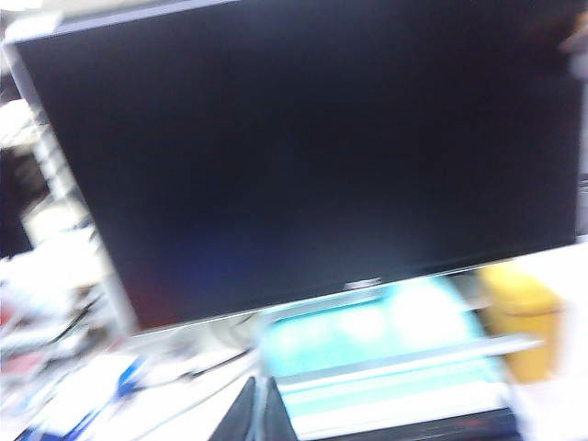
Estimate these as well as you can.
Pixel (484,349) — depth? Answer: Approximately 18 inches.
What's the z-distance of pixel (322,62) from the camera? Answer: Roughly 15 inches from the viewpoint.
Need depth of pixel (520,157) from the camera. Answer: It's 17 inches away.
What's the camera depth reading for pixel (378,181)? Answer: Roughly 17 inches from the viewpoint.
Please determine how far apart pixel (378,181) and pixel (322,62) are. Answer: Estimated: 5 inches.
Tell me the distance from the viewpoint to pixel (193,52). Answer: 14 inches from the camera.
